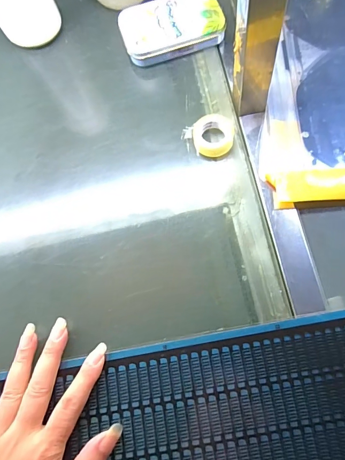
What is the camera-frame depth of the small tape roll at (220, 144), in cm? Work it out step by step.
Opposite edges: (213, 113), (213, 158)
Real span across the line of sight ≈ 4.6 cm
Span in pixels = 158 − 113 = 45 px
Focal length ≈ 350 px
Distance from the camera = focal length × real span / span in pixels = 350 × 4.6 / 45 = 35.8 cm
